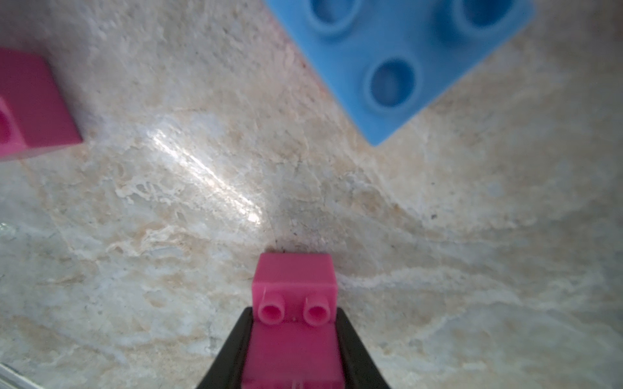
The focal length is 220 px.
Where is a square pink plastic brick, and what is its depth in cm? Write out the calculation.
Position in the image: (50, 131)
Endpoints: (41, 57), (41, 153)
Apparent size = 153 - 57 = 96 px
Actual size ≈ 3.5 cm
Depth = focal length * actual size / apparent size = 220 * 3.5 / 96 = 8.0 cm
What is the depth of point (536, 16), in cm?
6.7
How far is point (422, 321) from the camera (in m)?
0.103
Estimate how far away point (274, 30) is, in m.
0.074
